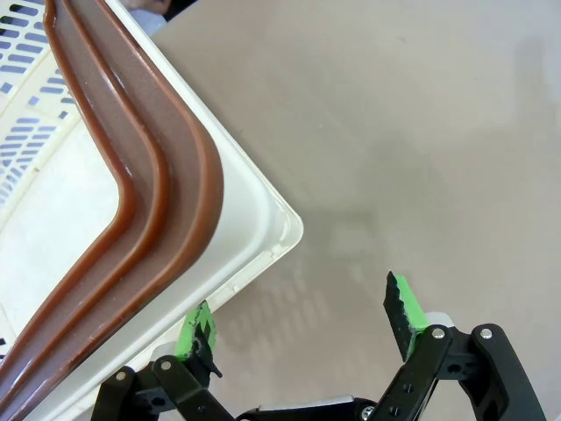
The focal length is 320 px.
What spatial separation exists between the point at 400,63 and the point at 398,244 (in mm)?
156

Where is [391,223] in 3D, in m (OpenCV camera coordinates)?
(0.085, 0.006, 0.234)

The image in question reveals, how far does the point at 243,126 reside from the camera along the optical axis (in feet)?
0.840

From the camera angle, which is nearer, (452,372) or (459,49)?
(452,372)

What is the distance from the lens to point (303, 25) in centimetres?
25.7

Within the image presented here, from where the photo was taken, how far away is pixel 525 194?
0.218 meters

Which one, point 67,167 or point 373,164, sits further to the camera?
point 67,167

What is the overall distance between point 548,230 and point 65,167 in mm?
480

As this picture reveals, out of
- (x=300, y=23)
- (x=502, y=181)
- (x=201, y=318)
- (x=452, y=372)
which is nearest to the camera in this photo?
(x=452, y=372)

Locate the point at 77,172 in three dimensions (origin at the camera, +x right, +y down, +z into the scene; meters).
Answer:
(-0.210, -0.044, 0.279)

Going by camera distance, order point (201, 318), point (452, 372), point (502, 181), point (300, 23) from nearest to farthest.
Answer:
point (452, 372)
point (201, 318)
point (502, 181)
point (300, 23)

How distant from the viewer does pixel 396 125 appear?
0.785 feet

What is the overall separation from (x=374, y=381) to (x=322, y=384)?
4.3 cm

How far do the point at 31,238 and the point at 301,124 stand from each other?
32.1cm

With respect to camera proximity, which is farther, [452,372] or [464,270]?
[464,270]

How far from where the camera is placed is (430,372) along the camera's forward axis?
75 mm

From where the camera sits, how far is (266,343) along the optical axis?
240mm

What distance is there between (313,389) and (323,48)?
0.290 meters

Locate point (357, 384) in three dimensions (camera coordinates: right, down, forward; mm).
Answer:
(62, 137, 227)

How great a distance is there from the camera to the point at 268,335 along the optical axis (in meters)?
0.240

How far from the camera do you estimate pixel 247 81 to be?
0.851ft

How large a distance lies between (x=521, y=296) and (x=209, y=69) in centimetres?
34.6

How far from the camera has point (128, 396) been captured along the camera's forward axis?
3.16 inches
